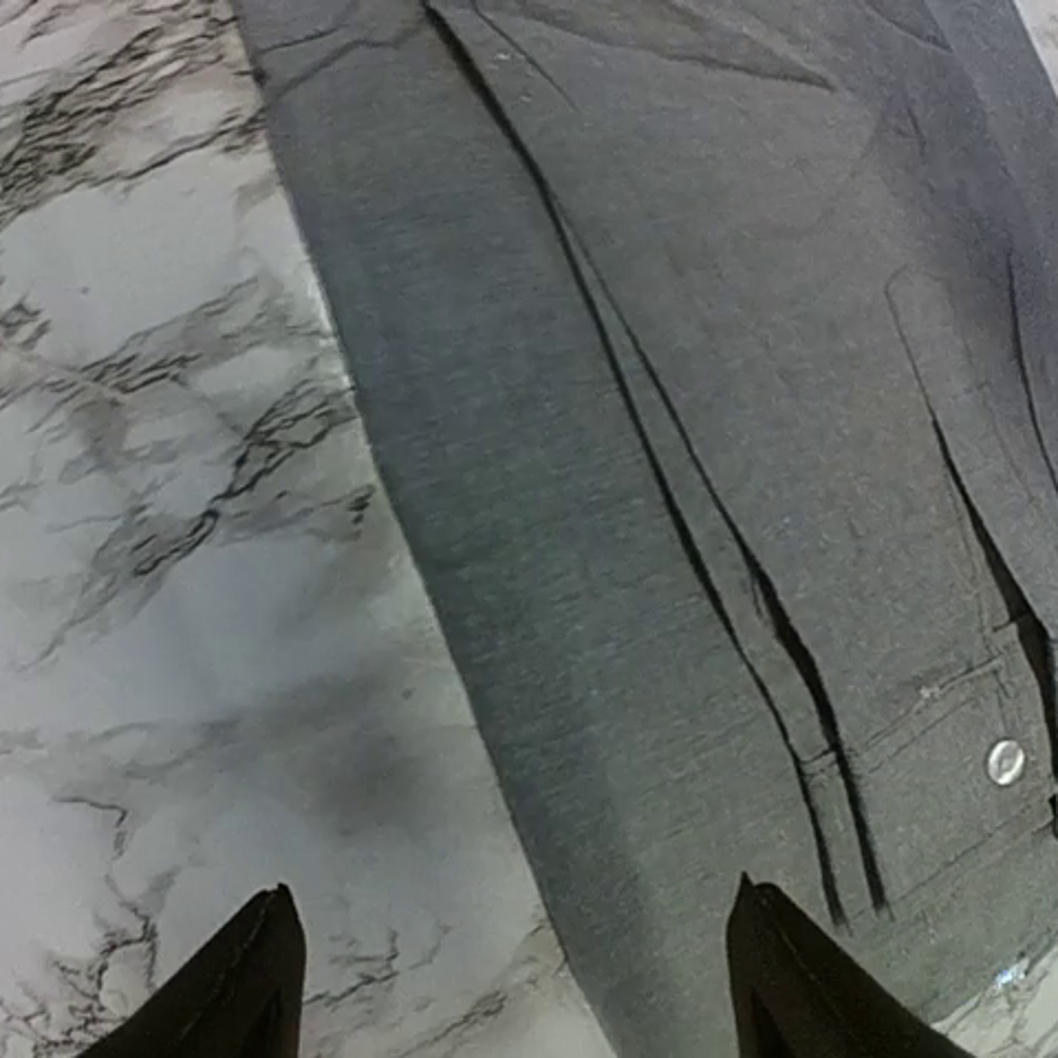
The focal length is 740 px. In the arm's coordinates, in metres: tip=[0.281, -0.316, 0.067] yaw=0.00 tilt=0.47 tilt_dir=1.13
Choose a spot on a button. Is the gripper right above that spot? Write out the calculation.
Button: pixel (1008, 754)
Where the gripper would land: (459, 797)
Error right in the picture ≈ 0.150 m
Error up in the picture ≈ -0.008 m (as if seen from straight overhead; perspective puts the point's pixel above the landing spot)
Picture right, in the arm's axes = (cos(yaw), sin(yaw)) = (cos(0.00), sin(0.00)) = (1.000, 0.000)
Picture up, in the arm's axes = (-sin(yaw), cos(yaw)) = (0.000, 1.000)
Move = error right × picture right + error up × picture up = 0.150 × (1.000, 0.000) + (-0.008) × (0.000, 1.000) = (0.150, -0.008) m
Target = tip + move = (0.281, -0.316) + (0.150, -0.008) = (0.431, -0.324) m
Distance to move = √(0.150² + (-0.008)²) = 0.150 m
Lined up (within 0.02 m)? 0.150 ≥ 0.02, so no
